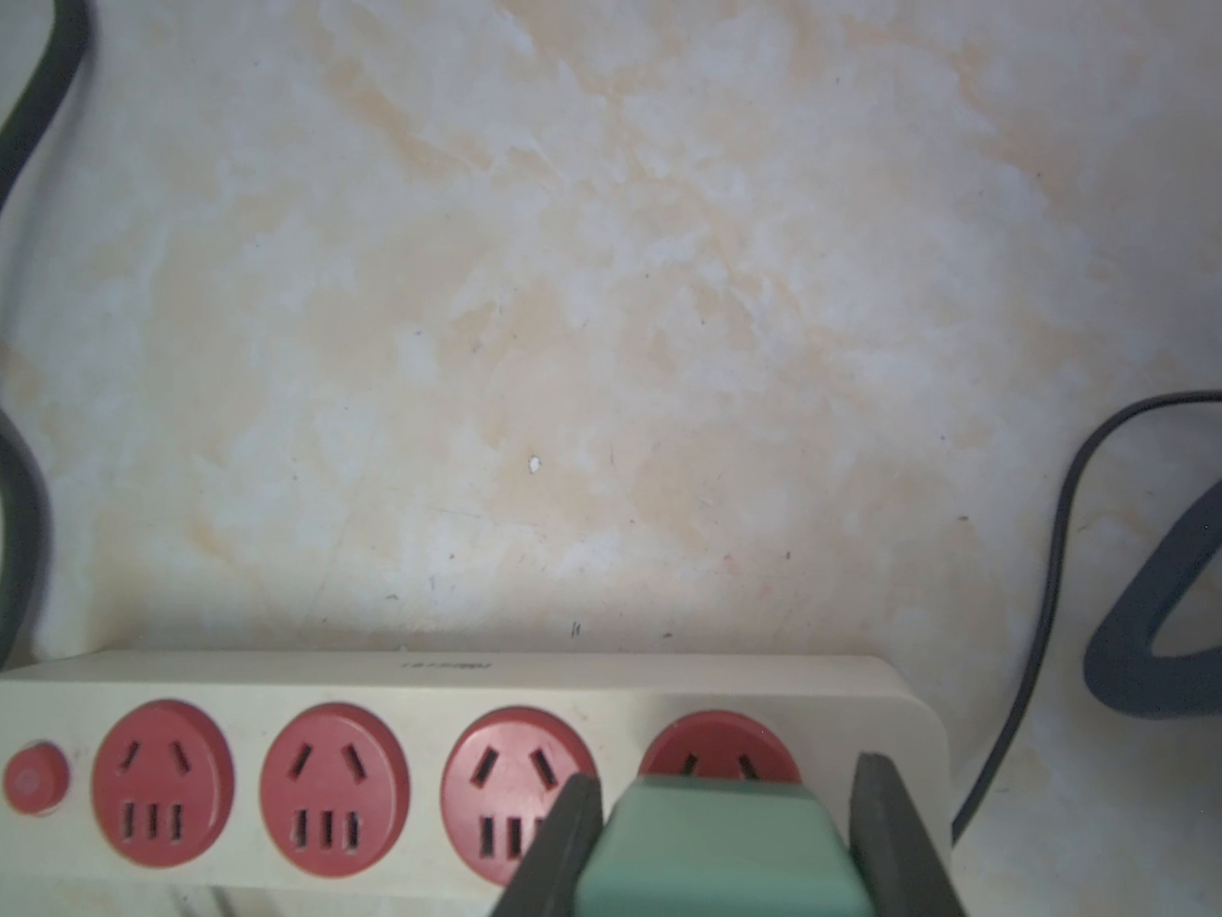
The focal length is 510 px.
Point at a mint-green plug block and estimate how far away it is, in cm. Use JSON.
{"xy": [724, 848], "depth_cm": 6.8}
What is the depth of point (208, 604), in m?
0.14
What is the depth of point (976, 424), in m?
0.12
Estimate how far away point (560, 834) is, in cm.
7.8
